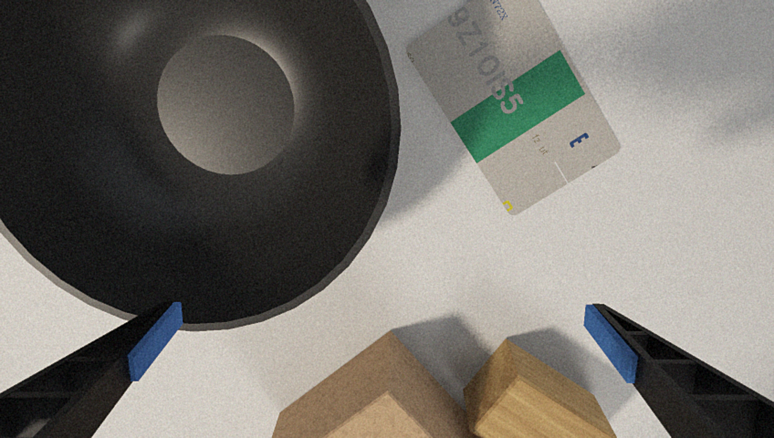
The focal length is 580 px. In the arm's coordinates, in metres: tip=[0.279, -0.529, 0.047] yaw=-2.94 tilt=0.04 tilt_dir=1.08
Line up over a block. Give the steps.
Block: pixel (529, 401)
Spot straight below the gripper: (390, 201)
Error right in the picture ≈ 0.060 m
Error up in the picture ≈ -0.077 m
Picture right, in the arm's axes = (cos(yaw), sin(yaw)) = (cos(-2.94), sin(-2.94)) = (-0.980, -0.200)
Picture up, in the arm's axes = (-sin(yaw), cos(yaw)) = (0.200, -0.980)
Move = error right × picture right + error up × picture up = 0.060 × (-0.980, -0.200) + (-0.077) × (0.200, -0.980) = (-0.074, 0.063) m
Target = tip + move = (0.279, -0.529) + (-0.074, 0.063) = (0.205, -0.466) m
Length of the move = √((-0.074)² + 0.063²) = 0.097 m
Already lined up (within 0.02 m)? 0.097 ≥ 0.02, so no
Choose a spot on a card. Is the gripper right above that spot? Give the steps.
Card: pixel (514, 99)
Spot straight below the gripper: (390, 201)
Error right in the picture ≈ 0.050 m
Error up in the picture ≈ 0.045 m
Picture right, in the arm's axes = (cos(yaw), sin(yaw)) = (cos(-2.94), sin(-2.94)) = (-0.980, -0.200)
Picture up, in the arm's axes = (-sin(yaw), cos(yaw)) = (0.200, -0.980)
Move = error right × picture right + error up × picture up = 0.050 × (-0.980, -0.200) + 0.045 × (0.200, -0.980) = (-0.040, -0.054) m
Target = tip + move = (0.279, -0.529) + (-0.040, -0.054) = (0.239, -0.583) m
Length of the move = √((-0.040)² + (-0.054)²) = 0.067 m
Lined up (within 0.02 m)? 0.067 ≥ 0.02, so no
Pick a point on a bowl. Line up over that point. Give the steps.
Bowl: pixel (194, 150)
Spot straight below the gripper: (390, 201)
Error right in the picture ≈ -0.083 m
Error up in the picture ≈ 0.022 m
Picture right, in the arm's axes = (cos(yaw), sin(yaw)) = (cos(-2.94), sin(-2.94)) = (-0.980, -0.200)
Picture up, in the arm's axes = (-sin(yaw), cos(yaw)) = (0.200, -0.980)
Move = error right × picture right + error up × picture up = -0.083 × (-0.980, -0.200) + 0.022 × (0.200, -0.980) = (0.086, -0.005) m
Target = tip + move = (0.279, -0.529) + (0.086, -0.005) = (0.365, -0.534) m
Length of the move = √(0.086² + (-0.005)²) = 0.086 m
Already lined up (within 0.02 m)? 0.086 ≥ 0.02, so no
